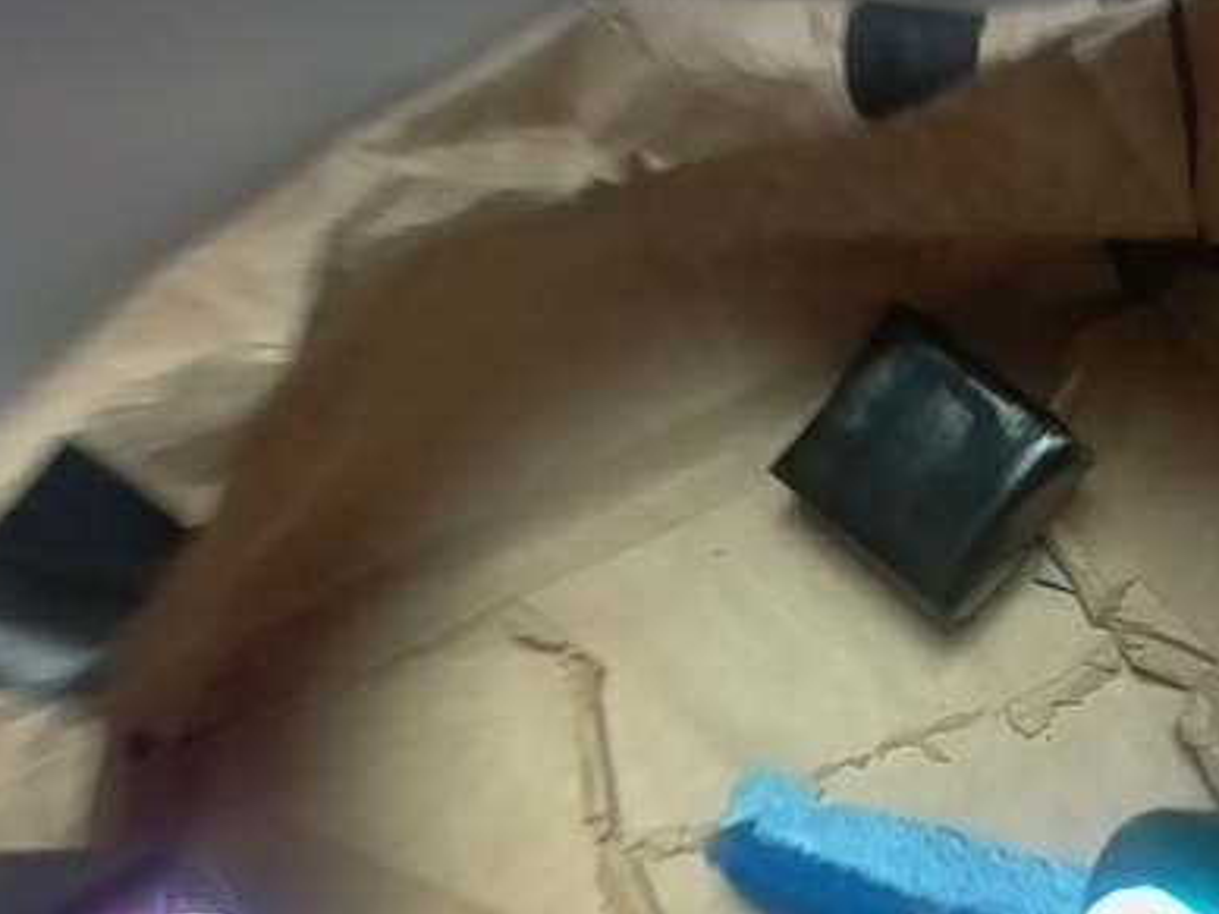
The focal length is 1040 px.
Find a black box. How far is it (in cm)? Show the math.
Location: (928, 457)
Opposite edges: (834, 392), (1032, 548)
Size in pixels = √((1032 - 834)² + (548 - 392)²) = 252 px
Actual size ≈ 4.8 cm
Distance from the camera = focal length × actual size / size in pixels = 1040 × 4.8 / 252 = 19.8 cm
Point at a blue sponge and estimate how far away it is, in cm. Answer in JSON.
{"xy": [909, 890], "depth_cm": 16.4}
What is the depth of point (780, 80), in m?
0.149
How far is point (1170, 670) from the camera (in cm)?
19.6
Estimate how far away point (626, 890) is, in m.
0.193
